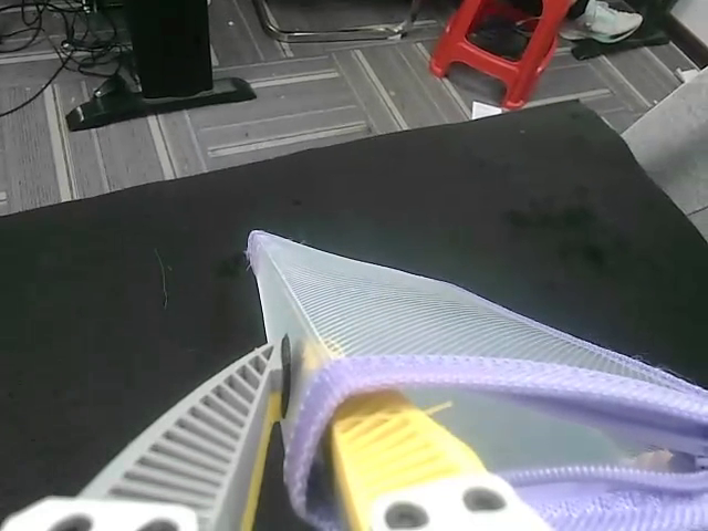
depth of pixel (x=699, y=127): 53 centimeters
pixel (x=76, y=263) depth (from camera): 32 centimeters
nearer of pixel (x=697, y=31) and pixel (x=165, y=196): pixel (x=165, y=196)
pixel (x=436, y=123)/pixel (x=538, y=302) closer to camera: pixel (x=538, y=302)
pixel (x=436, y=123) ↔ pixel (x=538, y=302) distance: 115 centimeters
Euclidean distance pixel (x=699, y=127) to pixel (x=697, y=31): 147 centimeters
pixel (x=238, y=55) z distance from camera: 141 centimeters
